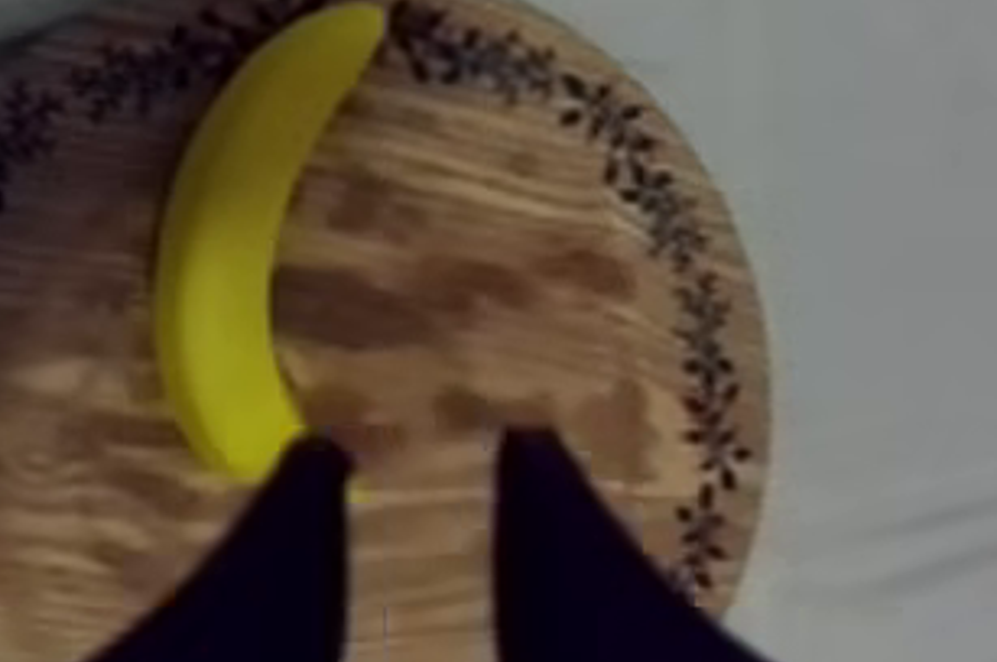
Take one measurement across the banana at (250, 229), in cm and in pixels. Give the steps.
Real size: about 12.2 cm
Opposite edges: (204, 458), (294, 19)
Size in pixels = sqrt((294 - 204)^2 + (458 - 19)^2) = 448 px
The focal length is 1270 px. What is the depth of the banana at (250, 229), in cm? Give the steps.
Depth = focal length * real size / size in pixels = 1270 * 12.2 / 448 = 34.6 cm
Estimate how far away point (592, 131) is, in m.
0.391
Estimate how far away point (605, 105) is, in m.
0.391
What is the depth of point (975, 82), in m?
0.455
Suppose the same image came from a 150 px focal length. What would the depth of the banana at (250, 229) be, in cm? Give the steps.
Depth = focal length * real size / size in pixels = 150 * 12.2 / 448 = 4.1 cm
